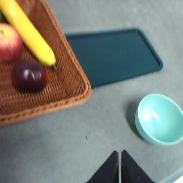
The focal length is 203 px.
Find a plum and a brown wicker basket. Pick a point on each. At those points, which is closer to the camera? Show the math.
Plum: at (28, 76), depth ≈ 35.5 cm
Brown wicker basket: at (69, 85), depth ≈ 42.5 cm
Compare the depths: 35.5 < 42.5
Closer: plum
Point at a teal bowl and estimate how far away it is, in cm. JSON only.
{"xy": [160, 119], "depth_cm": 50.0}
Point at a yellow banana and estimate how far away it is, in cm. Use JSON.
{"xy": [27, 31], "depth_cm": 42.0}
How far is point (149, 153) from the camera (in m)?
0.455
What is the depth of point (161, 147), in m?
0.474
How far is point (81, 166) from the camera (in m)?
0.384
